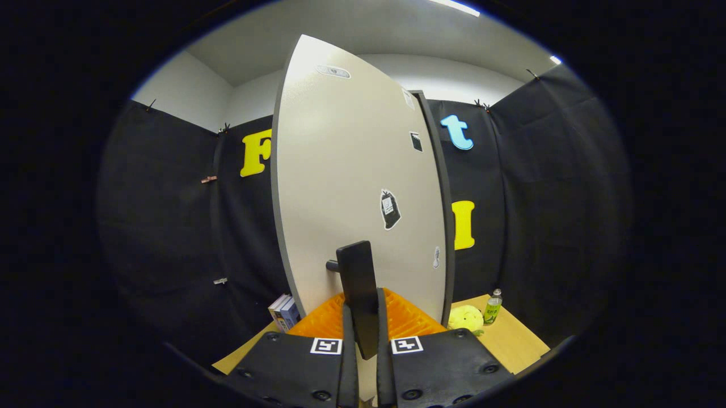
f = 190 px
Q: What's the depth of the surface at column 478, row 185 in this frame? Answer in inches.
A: ~36.8 inches
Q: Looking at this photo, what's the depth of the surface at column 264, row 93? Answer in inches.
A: ~37.5 inches
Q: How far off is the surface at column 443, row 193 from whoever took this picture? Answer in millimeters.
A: ~405 millimeters
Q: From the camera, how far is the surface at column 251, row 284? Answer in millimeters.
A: ~773 millimeters
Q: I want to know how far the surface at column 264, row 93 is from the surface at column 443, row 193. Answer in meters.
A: ~1.461 meters
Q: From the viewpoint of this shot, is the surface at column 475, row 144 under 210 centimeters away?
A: Yep
